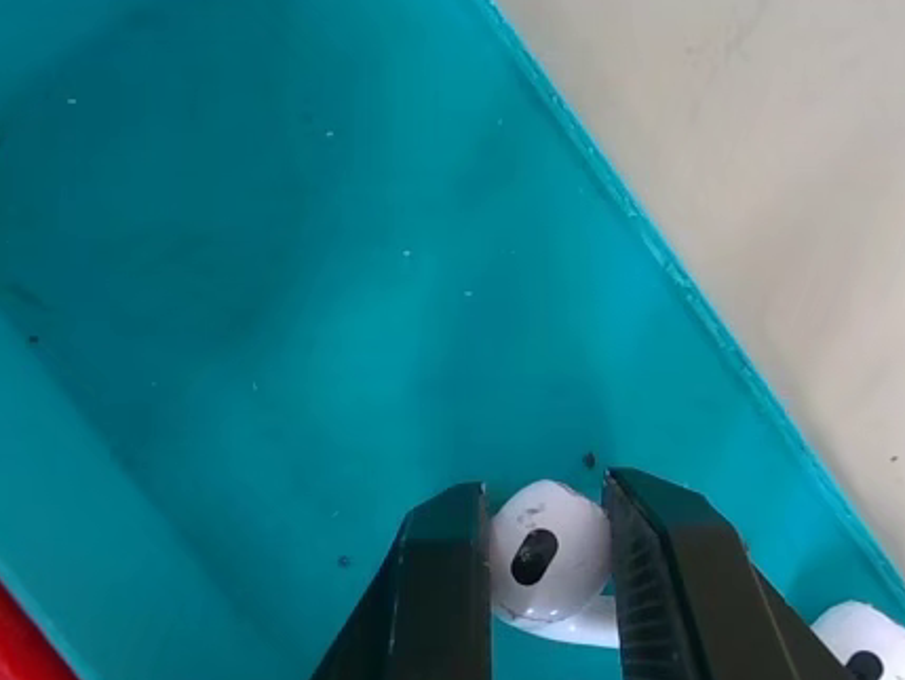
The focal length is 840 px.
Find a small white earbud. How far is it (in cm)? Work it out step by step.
Location: (549, 533)
Edge pixels: (546, 482), (556, 638)
Size in the image = √((556 − 546)² + (638 − 482)²) = 156 px
Real size ≈ 1.9 cm
Depth = focal length × real size / size in the image = 840 × 1.9 / 156 = 10.2 cm
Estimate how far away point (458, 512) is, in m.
0.084
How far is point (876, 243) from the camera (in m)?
0.124
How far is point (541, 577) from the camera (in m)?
0.094
